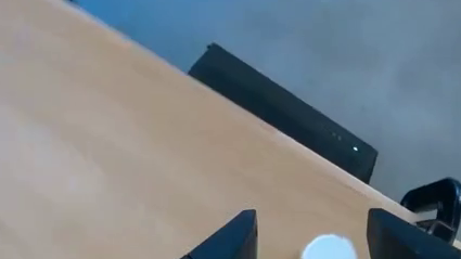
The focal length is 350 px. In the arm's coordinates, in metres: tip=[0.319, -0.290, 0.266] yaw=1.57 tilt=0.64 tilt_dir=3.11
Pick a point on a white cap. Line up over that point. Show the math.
White cap: at (329, 255)
Spot straight below the gripper: (296, 244)
Gap right in the picture ≈ 0.012 m
Gap up in the picture ≈ -0.008 m
Picture right, in the arm's axes = (cos(yaw), sin(yaw)) = (cos(1.57), sin(1.57)) = (0.001, 1.000)
Picture up, in the arm's axes = (-sin(yaw), cos(yaw)) = (-1.000, 0.001)
Move = gap right × picture right + gap up × picture up = 0.012 × (0.001, 1.000) + (-0.008) × (-1.000, 0.001) = (0.008, 0.012) m
Target = tip + move = (0.319, -0.290) + (0.008, 0.012) = (0.327, -0.278) m
Length of the move = √(0.008² + 0.012²) = 0.014 m
Already lined up (within 0.02 m)? 0.014 < 0.02, so yes
